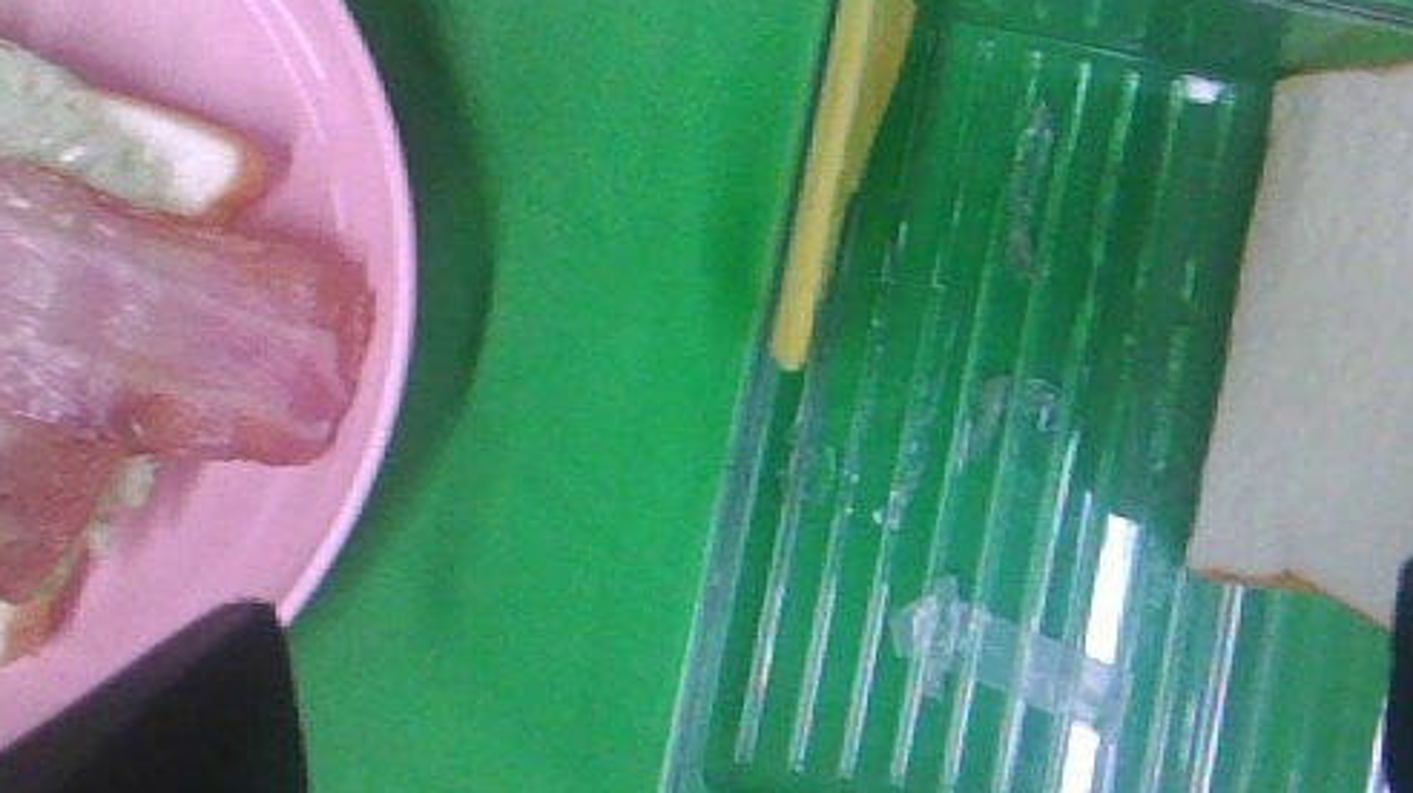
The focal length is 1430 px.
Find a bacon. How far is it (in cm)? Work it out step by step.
Position in the image: (70, 308)
Edge pixels: (76, 433), (142, 213)
Span in pixels = sqrt((142 - 76)**2 + (433 - 213)**2) = 230 px
True span ~ 4.2 cm
Depth = focal length * true span / span in pixels = 1430 * 4.2 / 230 = 26.1 cm
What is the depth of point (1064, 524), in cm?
31.3
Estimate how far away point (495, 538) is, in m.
0.301
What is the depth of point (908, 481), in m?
0.309
